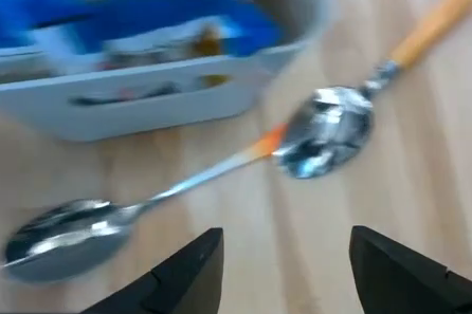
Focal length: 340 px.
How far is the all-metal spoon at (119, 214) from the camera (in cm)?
15.8
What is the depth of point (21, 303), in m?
0.157
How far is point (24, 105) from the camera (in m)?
0.109
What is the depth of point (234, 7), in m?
0.103
